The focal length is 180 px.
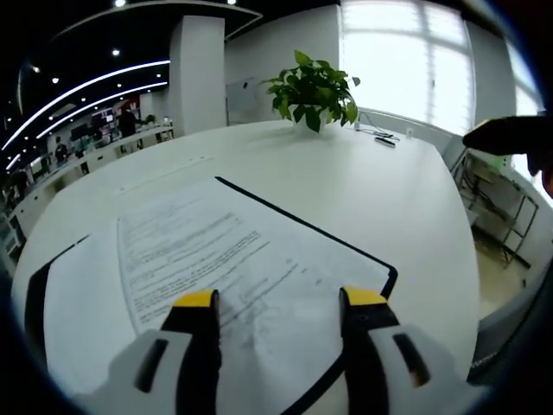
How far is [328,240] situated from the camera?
0.164 metres

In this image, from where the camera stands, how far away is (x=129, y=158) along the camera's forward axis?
0.568 m

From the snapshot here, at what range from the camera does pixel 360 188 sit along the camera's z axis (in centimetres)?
28.1

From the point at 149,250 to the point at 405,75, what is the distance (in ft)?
7.993

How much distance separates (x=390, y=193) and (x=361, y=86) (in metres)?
2.160

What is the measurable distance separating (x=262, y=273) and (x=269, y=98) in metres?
2.971

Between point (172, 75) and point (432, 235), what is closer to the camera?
point (432, 235)

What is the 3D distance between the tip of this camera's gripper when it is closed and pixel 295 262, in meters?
0.032

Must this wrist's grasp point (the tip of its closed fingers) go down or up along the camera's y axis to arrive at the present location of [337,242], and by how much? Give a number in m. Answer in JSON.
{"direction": "up", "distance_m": 0.026}

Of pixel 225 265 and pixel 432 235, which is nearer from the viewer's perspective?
pixel 225 265

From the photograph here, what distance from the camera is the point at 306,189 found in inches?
10.82

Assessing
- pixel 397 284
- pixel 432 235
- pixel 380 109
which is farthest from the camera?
pixel 380 109

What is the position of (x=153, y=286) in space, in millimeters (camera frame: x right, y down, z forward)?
(-103, 65, 113)

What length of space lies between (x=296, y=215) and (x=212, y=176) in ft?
0.637

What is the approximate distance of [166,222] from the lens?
0.185 m

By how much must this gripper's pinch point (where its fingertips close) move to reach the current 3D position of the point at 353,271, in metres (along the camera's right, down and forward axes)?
(0.056, -0.007, 0.015)

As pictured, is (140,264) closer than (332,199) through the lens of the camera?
Yes

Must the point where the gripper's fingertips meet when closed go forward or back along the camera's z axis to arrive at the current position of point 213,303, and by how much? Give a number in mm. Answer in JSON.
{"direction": "back", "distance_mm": 31}

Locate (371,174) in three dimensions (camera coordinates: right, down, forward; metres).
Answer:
(0.195, -0.069, 0.342)

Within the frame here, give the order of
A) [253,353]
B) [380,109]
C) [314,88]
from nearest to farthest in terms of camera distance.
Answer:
[253,353]
[314,88]
[380,109]

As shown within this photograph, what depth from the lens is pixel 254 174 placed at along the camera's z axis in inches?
12.99

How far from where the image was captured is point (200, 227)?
0.585ft

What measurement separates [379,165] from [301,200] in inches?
11.11

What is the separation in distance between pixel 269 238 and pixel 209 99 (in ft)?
9.358

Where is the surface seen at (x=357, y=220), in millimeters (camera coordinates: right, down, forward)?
(96, 16, 209)

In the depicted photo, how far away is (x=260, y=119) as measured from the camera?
2.800m

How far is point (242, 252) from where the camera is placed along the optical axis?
0.495 feet
